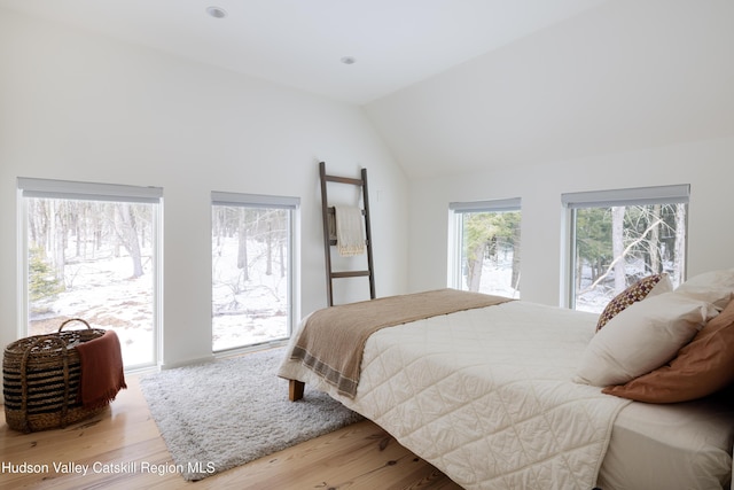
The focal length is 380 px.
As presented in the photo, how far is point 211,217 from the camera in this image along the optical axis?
3.13 metres

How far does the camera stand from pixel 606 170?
2918 millimetres

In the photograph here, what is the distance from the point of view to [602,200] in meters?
2.93

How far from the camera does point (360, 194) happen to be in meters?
4.07

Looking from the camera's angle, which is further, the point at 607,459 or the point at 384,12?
the point at 384,12

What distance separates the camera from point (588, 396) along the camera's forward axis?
3.73ft

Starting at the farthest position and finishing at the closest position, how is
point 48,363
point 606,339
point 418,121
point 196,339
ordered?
point 418,121 > point 196,339 > point 48,363 > point 606,339

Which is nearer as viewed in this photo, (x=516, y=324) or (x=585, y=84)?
(x=516, y=324)

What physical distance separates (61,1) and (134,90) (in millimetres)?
615

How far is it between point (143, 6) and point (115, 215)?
141cm

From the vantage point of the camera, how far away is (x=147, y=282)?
2.95 metres

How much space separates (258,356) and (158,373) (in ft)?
2.42

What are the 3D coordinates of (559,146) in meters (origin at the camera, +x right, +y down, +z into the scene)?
(1.55, -0.80, 3.11)

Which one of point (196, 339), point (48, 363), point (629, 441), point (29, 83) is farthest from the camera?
point (196, 339)

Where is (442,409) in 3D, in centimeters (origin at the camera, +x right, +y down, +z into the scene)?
(28, 61, 142)

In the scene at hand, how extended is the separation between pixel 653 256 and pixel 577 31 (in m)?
1.68

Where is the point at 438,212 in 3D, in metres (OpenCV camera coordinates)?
(0.78, -0.35, 4.18)

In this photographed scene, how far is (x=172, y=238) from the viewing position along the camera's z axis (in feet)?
9.61

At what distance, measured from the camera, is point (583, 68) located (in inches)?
98.7

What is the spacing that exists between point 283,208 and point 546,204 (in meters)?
2.33

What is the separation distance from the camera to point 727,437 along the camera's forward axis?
0.94m

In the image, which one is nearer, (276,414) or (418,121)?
(276,414)

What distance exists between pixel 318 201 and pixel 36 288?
2.20 meters
